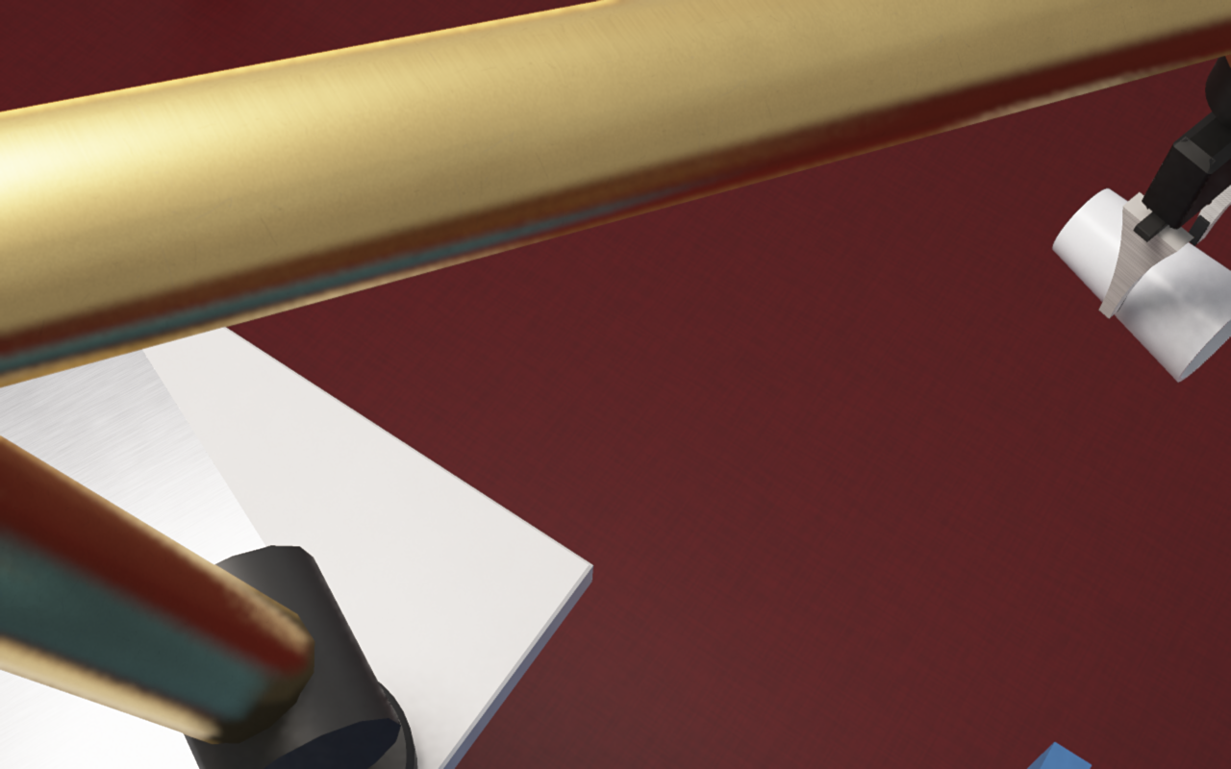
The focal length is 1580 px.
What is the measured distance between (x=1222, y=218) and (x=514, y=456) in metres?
0.989

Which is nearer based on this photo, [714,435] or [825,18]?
[825,18]

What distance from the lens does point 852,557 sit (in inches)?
71.74

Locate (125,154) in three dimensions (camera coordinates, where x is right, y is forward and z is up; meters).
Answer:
(-0.118, 0.379, 0.055)

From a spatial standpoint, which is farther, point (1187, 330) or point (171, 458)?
point (171, 458)

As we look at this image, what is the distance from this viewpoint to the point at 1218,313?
873mm

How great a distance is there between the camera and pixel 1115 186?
6.870 ft

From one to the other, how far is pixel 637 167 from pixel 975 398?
60.52 inches

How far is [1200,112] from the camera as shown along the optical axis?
85.04 inches

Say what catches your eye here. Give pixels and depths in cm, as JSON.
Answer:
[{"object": "cup", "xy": [1162, 296], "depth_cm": 88.8}]

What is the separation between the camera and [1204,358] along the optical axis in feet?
3.055

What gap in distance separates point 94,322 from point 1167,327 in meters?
0.669

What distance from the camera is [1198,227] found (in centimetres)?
91.3

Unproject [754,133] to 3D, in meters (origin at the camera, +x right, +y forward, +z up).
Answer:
(0.042, 0.478, 0.076)

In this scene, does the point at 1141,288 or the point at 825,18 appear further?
the point at 1141,288

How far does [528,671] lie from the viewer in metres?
1.740

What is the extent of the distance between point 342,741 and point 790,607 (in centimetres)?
115.3

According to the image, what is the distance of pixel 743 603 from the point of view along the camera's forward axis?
1.789m
